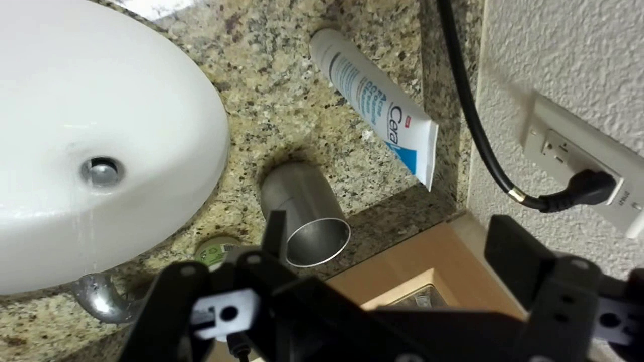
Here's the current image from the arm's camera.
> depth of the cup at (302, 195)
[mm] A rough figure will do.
Maybe 399 millimetres.
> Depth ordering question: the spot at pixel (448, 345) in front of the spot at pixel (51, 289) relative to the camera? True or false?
true
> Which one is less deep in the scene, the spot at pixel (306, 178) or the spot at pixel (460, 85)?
The spot at pixel (460, 85), I think.
